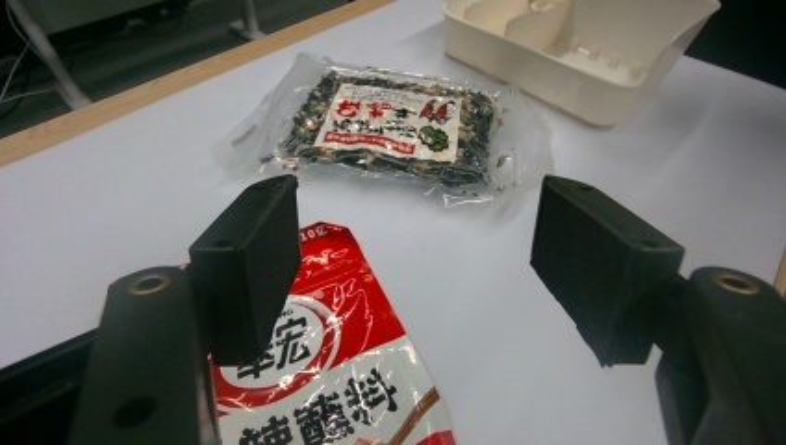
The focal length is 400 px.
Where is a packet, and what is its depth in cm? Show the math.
Position in the image: (443, 134)
Edges: (266, 109), (549, 156)
Size in pixels = sqrt((549 - 266)^2 + (156 - 109)^2) = 287 px
Actual size: about 25.5 cm
Depth = focal length * actual size / size in pixels = 400 * 25.5 / 287 = 35.5 cm
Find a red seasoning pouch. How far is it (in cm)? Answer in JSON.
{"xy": [336, 388], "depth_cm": 22.2}
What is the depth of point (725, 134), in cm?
39.5
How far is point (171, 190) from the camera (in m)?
0.318
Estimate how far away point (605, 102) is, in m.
0.366
